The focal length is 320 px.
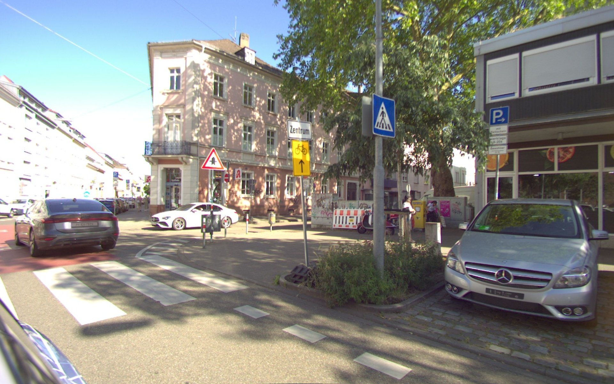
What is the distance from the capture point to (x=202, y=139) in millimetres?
22987

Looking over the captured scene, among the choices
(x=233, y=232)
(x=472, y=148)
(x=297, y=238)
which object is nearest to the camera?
(x=472, y=148)

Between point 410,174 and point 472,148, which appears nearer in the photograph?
point 472,148

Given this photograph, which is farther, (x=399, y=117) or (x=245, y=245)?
(x=245, y=245)

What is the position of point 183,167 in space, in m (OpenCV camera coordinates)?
(-8.32, -1.60, 22.29)

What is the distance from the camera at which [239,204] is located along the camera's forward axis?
82.8 feet

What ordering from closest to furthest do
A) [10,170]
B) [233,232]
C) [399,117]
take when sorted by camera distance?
1. [399,117]
2. [233,232]
3. [10,170]

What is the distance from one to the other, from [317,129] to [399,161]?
83.7ft

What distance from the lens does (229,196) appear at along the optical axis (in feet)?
80.4

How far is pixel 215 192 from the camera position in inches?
944

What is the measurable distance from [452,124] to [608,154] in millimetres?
6536

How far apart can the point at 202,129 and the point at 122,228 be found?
15521 mm

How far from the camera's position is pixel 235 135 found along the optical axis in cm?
2496

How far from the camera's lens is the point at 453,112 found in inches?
265

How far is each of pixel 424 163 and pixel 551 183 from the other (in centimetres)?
1466

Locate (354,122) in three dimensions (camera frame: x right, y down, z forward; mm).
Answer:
(1083, -1370, 6608)

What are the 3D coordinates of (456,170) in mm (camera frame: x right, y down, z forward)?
(3356, -441, 6963)

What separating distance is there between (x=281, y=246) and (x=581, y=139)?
10.1m

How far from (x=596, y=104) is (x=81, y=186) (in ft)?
259

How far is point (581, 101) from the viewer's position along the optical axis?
33.0ft

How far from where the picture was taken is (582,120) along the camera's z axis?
10.0 metres

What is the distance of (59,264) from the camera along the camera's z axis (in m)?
7.59

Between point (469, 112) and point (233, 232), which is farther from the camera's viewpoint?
point (233, 232)
